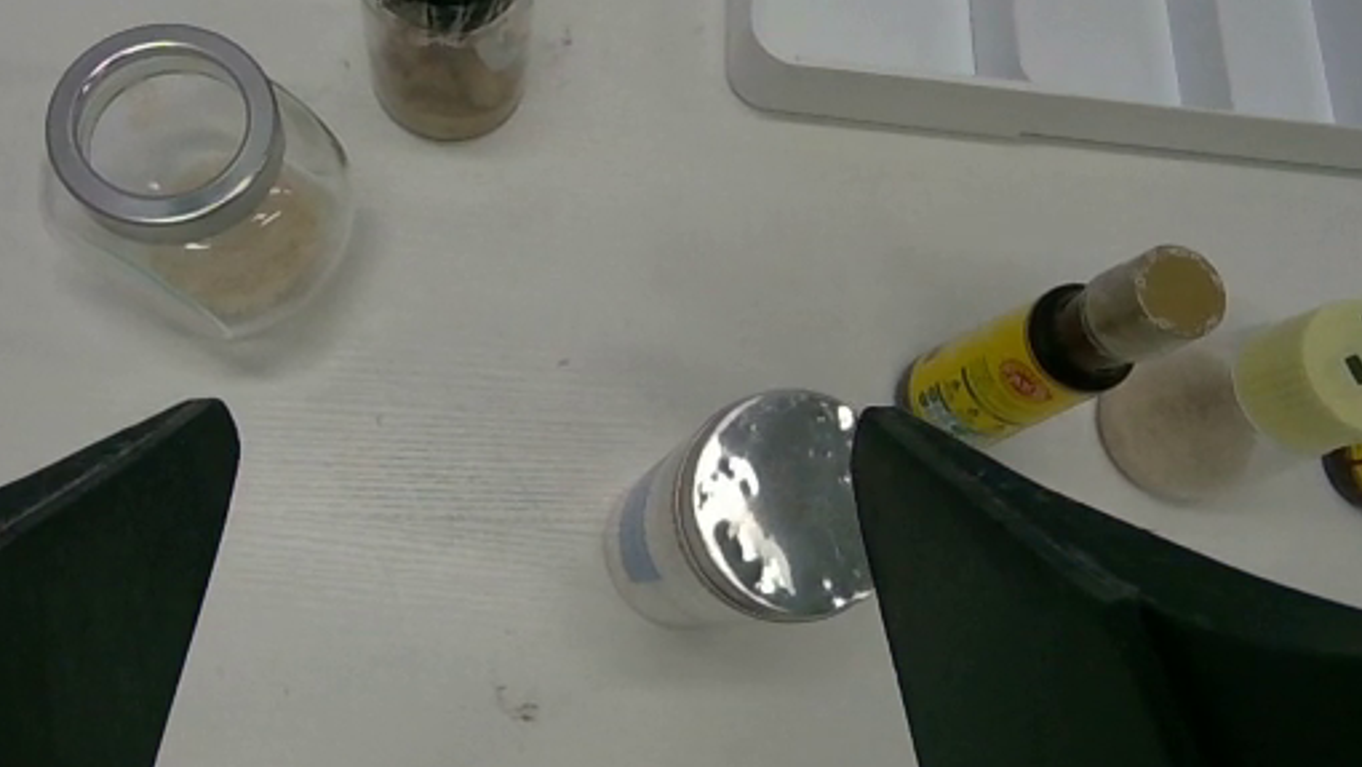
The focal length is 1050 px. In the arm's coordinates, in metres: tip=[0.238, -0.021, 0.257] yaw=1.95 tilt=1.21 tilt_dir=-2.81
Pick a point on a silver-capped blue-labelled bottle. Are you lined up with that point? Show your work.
Silver-capped blue-labelled bottle: pixel (749, 509)
Going straight down, the gripper lands at: (477, 565)
Offset right in the picture ≈ 0.060 m
Offset up in the picture ≈ 0.003 m
Picture right, in the arm's axes = (cos(yaw), sin(yaw)) = (cos(1.95), sin(1.95)) = (-0.370, 0.929)
Picture up, in the arm's axes = (-sin(yaw), cos(yaw)) = (-0.929, -0.370)
Move = offset right · picture right + offset up · picture up = 0.060 · (-0.370, 0.929) + 0.003 · (-0.929, -0.370) = (-0.025, 0.055) m
New position = tip + move = (0.238, -0.021) + (-0.025, 0.055) = (0.213, 0.034) m
Length of the move = √((-0.025)² + 0.055²) = 0.060 m
Lined up (within 0.02 m)? 0.060 ≥ 0.02, so no
